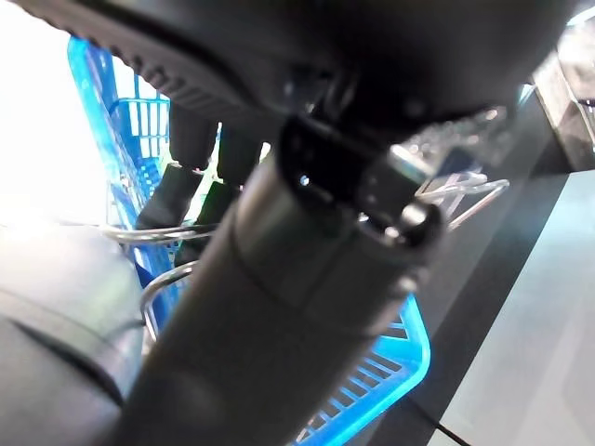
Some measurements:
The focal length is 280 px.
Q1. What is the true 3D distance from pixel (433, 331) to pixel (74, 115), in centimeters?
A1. 78.0 cm

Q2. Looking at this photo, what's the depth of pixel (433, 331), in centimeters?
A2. 58.9 cm

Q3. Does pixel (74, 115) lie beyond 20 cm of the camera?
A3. Yes

